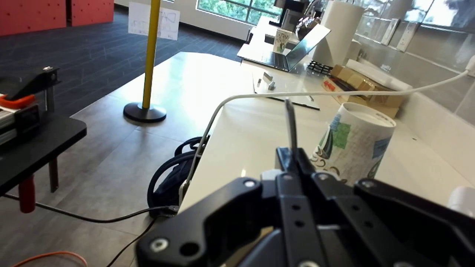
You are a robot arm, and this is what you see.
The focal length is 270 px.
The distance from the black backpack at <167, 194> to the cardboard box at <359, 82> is 99.5 cm.
